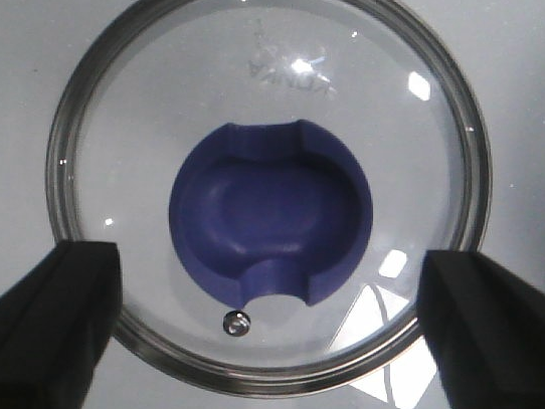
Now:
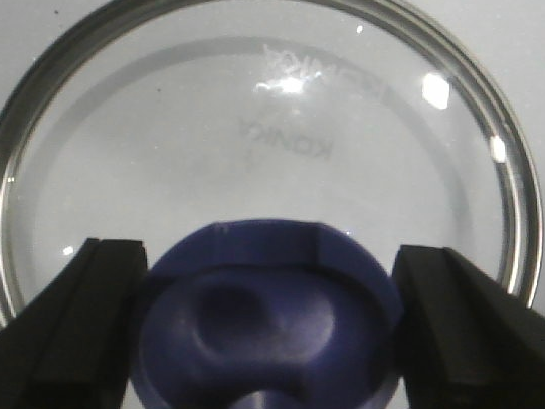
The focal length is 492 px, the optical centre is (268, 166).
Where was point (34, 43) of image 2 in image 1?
out of view
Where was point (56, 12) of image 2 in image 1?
out of view
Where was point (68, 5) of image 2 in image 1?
out of view
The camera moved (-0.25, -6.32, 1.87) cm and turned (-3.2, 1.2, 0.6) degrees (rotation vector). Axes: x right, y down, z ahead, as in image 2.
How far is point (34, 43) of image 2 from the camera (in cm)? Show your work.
Match in image 1: out of view, so can't triangulate
Depth ~ 16.8 cm
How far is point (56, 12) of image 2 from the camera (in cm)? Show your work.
Match in image 1: out of view, so can't triangulate
Depth ~ 16.7 cm
